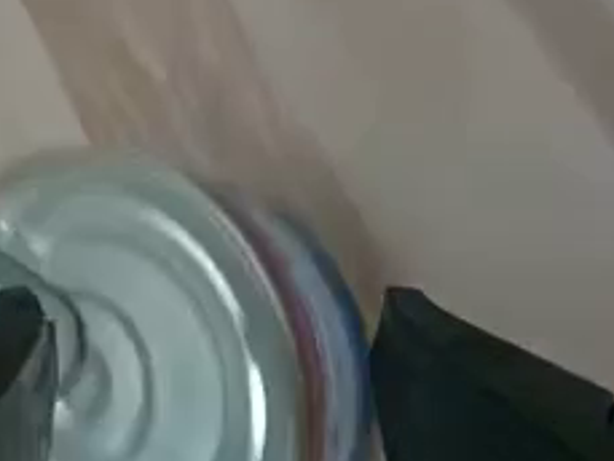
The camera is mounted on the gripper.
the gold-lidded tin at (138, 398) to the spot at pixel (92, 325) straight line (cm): 1.5
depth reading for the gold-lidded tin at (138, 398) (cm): 14.3
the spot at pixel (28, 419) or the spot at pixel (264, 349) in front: spot at pixel (28, 419)
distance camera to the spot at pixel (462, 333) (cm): 9.6
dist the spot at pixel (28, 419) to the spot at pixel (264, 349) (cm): 5.8
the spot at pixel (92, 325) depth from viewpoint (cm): 14.6
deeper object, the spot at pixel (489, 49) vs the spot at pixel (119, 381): spot at pixel (489, 49)
